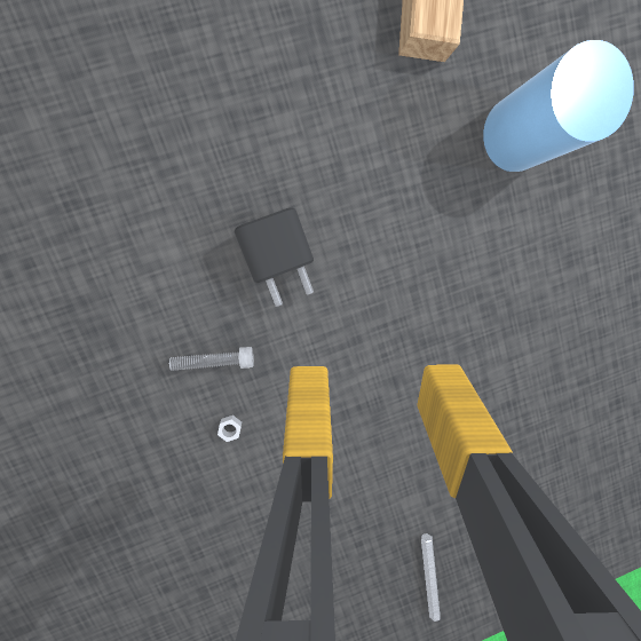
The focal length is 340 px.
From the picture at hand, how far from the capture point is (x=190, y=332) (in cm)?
20.2

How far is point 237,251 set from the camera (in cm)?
19.9

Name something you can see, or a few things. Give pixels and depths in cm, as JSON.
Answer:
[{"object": "nut", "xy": [227, 434], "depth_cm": 21.1}, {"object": "cylinder", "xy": [561, 108], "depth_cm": 16.1}, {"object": "bolt", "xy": [214, 359], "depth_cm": 19.8}, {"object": "plug", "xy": [275, 248], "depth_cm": 17.7}]

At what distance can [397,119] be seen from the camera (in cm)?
20.2

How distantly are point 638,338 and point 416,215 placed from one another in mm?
193

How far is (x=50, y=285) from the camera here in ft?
0.617

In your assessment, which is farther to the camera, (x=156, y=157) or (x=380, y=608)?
(x=380, y=608)

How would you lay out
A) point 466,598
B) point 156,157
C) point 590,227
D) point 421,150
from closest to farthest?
point 156,157
point 421,150
point 590,227
point 466,598

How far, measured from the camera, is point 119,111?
0.593 feet

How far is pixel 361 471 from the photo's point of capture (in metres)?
0.231

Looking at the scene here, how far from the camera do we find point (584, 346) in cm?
24.3

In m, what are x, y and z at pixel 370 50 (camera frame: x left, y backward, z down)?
(-0.028, -0.194, -0.154)

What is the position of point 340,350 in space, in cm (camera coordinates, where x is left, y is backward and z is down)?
(-1.3, -21.7, 1.9)

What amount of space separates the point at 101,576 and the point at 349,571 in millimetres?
163

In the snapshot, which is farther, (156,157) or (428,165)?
(428,165)

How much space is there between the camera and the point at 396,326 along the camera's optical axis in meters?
0.220

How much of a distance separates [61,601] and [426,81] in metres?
0.392

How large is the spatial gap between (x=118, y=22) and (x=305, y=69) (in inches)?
3.84
